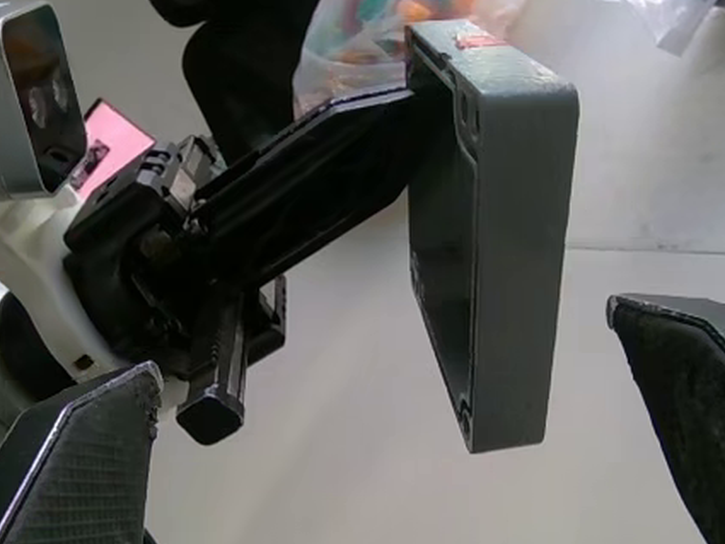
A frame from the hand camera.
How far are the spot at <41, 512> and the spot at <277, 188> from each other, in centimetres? approximately 10.4 centimetres
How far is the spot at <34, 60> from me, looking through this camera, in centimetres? approximately 14.9 centimetres
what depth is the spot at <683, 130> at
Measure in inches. approximately 14.4 inches
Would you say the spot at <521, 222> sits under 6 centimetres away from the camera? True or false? false
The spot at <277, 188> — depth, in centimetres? approximately 15.9 centimetres
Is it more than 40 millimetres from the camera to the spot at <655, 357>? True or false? true
